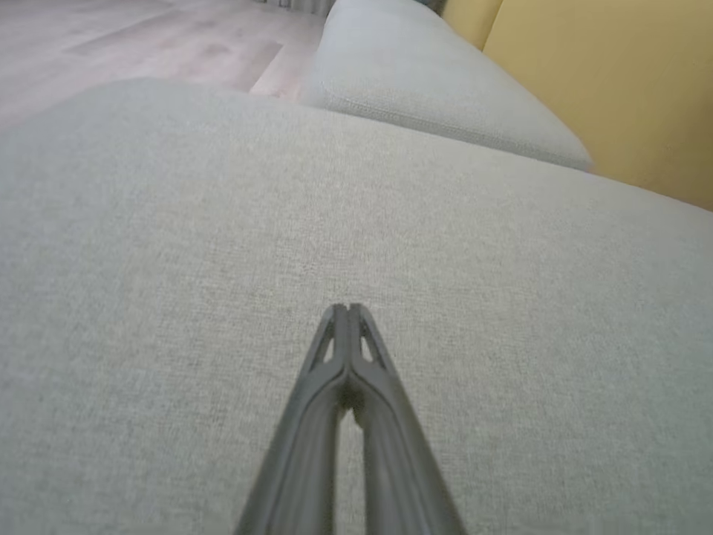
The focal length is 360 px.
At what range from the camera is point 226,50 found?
1.803m

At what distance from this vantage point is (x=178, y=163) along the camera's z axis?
0.863 ft

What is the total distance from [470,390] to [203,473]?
0.127 metres

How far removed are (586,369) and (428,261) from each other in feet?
0.361

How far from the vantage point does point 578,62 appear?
2.831ft

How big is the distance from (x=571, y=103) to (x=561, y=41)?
22.9 centimetres

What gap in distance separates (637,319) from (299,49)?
7.772ft

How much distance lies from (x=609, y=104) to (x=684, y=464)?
77.6 cm

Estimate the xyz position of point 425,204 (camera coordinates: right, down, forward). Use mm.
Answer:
(54, -49, 289)

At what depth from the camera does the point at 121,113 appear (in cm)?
31.4

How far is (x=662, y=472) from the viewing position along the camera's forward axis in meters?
0.177

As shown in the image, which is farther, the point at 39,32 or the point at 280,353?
the point at 39,32

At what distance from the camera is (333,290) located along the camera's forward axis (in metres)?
0.204

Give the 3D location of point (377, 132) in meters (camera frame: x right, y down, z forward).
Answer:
(0.023, -0.145, 0.397)

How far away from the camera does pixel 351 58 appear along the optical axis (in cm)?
72.2

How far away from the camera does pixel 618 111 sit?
27.89 inches

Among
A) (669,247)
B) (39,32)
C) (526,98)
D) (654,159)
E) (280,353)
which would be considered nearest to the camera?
(280,353)

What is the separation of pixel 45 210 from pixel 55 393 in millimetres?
122

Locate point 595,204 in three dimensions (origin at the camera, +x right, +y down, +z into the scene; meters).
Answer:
(0.240, -0.063, 0.369)

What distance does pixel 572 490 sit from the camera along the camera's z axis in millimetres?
162

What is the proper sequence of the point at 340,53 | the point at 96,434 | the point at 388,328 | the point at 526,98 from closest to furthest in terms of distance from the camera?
the point at 96,434, the point at 388,328, the point at 340,53, the point at 526,98

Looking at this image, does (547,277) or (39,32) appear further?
(39,32)

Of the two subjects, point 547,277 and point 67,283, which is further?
point 547,277
